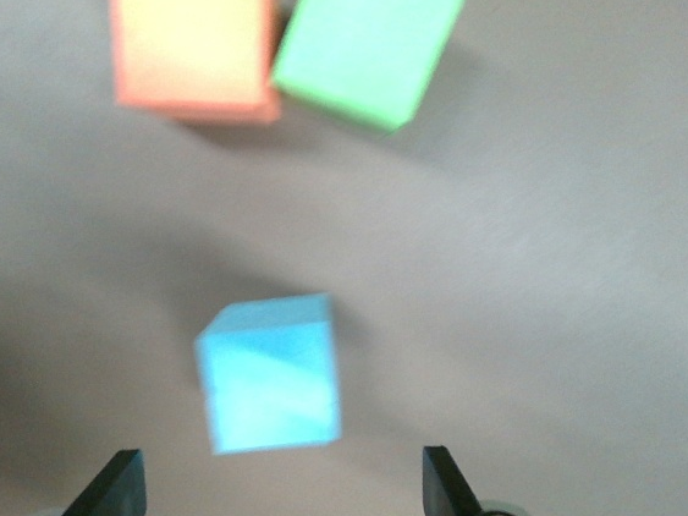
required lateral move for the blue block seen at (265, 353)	left
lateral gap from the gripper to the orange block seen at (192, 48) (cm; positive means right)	-4.0
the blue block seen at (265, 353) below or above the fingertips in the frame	above
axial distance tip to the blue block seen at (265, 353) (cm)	4.1
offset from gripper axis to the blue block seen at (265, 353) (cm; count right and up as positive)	[-1.0, 2.5]
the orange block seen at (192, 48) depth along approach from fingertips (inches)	1.9
